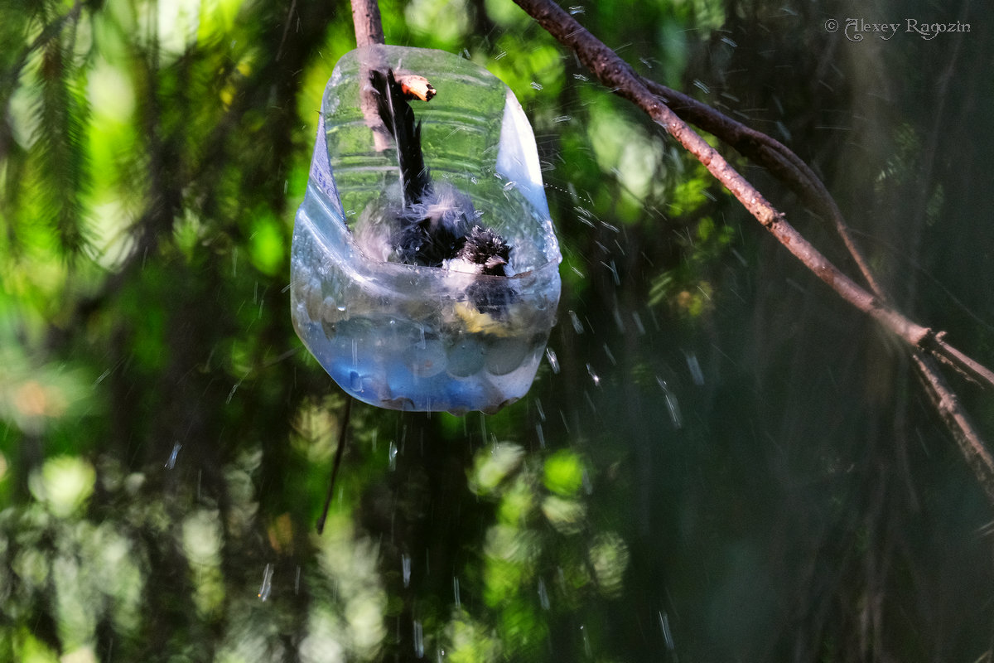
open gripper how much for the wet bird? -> 5.3 centimeters
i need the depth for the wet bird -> 50.9 centimeters
